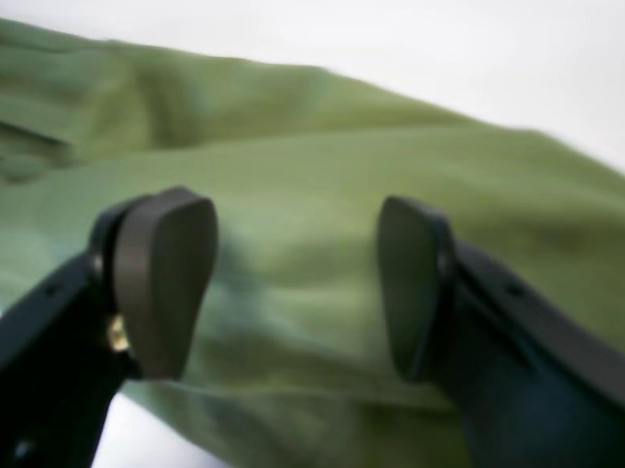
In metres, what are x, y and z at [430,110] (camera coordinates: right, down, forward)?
(0.045, -0.047, 0.172)

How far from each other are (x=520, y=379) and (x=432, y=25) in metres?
0.161

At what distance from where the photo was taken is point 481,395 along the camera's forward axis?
77 millimetres

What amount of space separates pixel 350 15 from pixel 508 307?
0.168 meters

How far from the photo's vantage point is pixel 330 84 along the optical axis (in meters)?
0.167

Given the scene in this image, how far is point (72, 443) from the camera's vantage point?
0.069 meters

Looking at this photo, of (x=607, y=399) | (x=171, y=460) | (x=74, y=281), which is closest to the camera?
(x=607, y=399)

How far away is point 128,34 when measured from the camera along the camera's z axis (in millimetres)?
244

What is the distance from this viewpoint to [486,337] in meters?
0.075

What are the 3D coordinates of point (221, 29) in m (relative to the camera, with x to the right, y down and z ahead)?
(-0.046, -0.104, 0.223)

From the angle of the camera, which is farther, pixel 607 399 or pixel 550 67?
pixel 550 67

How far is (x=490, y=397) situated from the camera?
2.94 inches

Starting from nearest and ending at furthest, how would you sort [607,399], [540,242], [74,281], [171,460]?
[607,399] → [74,281] → [540,242] → [171,460]

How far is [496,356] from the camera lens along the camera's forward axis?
2.86 inches

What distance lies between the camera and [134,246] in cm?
7.7

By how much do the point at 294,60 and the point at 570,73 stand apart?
0.364 feet

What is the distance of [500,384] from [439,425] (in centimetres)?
6.3

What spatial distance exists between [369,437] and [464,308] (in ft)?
0.225

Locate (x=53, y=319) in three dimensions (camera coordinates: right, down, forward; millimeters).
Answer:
(-40, 13, 65)

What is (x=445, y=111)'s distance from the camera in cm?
17.2

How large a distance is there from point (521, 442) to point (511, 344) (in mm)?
15

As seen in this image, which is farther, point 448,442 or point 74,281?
point 448,442

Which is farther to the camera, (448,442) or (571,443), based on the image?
(448,442)
